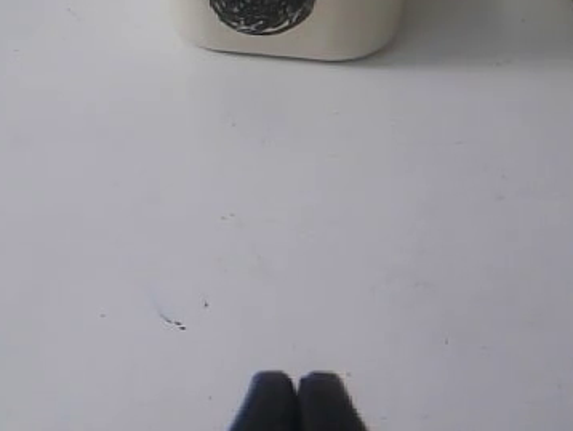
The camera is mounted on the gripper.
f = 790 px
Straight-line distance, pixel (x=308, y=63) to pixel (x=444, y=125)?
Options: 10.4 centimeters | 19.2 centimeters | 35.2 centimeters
10.4 centimeters

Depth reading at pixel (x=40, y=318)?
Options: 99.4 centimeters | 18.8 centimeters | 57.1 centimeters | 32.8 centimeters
32.8 centimeters

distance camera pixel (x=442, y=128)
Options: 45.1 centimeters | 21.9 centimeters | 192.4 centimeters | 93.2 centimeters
45.1 centimeters

